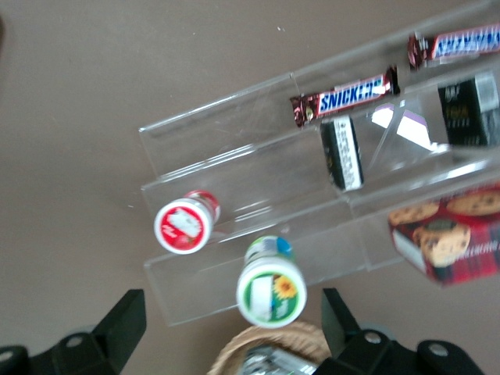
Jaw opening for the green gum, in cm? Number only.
5.4
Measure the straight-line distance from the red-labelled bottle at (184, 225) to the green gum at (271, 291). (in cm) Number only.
11.0
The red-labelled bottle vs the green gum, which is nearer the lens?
green gum
